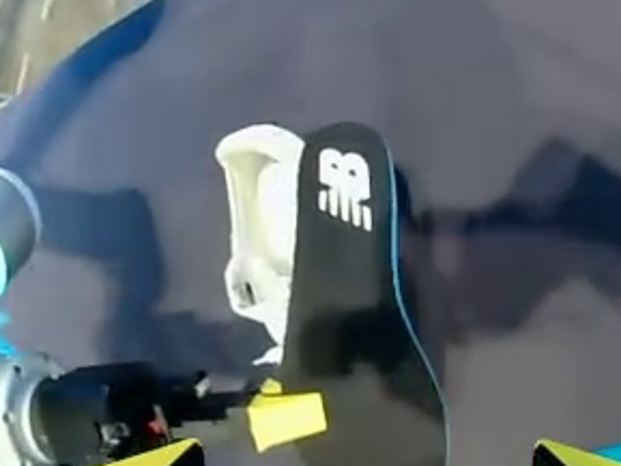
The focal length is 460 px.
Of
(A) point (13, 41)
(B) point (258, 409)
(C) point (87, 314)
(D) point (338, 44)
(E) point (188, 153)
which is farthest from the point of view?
(A) point (13, 41)

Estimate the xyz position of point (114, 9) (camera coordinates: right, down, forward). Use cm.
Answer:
(-82.7, -92.7, 159.5)

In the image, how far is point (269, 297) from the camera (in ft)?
1.18

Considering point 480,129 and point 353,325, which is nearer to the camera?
point 353,325

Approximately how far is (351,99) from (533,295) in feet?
0.86

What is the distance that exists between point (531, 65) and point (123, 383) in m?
0.43

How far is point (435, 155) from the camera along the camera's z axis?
1.366ft

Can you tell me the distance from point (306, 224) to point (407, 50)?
0.26 metres

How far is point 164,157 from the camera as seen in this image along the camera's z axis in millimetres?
534

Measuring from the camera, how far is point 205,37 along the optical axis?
51.9 centimetres

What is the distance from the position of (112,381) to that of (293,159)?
226 mm

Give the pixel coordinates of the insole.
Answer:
(357, 331)

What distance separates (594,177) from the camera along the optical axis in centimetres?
36.0

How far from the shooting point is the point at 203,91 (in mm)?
516

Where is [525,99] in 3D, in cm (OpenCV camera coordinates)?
(19.9, -13.1, 38.4)

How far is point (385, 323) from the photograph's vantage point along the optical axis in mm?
235

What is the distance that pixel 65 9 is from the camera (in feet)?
5.74

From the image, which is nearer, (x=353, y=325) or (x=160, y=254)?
(x=353, y=325)
